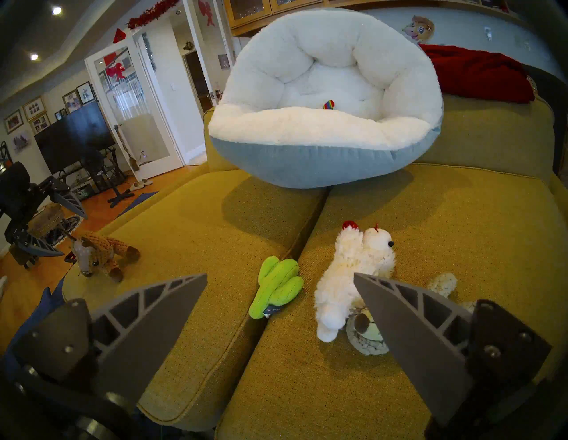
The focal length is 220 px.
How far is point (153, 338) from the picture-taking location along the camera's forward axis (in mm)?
67

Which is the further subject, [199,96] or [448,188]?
[199,96]

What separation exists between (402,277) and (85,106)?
4560 mm

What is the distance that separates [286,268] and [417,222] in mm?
239

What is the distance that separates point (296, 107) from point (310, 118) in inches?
2.40

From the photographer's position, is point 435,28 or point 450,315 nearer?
point 450,315

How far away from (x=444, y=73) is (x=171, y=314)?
2.425ft

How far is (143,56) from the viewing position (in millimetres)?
2506

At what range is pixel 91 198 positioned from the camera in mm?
3350

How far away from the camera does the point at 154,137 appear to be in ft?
10.297

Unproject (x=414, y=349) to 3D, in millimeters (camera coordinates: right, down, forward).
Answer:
(45, 44, 64)

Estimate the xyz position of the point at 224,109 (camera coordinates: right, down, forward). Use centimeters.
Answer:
(-13.2, -26.0, 49.7)

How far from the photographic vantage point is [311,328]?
26.4 centimetres

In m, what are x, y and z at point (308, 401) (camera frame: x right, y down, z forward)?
(0.030, 0.192, 0.200)

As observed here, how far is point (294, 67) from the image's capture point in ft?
1.683

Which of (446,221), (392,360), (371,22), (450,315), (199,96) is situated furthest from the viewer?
(199,96)

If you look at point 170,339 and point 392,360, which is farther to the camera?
point 392,360

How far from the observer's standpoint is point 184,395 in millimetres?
239

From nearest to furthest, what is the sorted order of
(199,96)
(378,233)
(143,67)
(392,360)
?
(392,360), (378,233), (143,67), (199,96)

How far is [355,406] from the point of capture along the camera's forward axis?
0.183 metres

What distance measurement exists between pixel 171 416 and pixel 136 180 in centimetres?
404.3

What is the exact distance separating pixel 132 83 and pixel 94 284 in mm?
3500

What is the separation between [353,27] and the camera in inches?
15.17
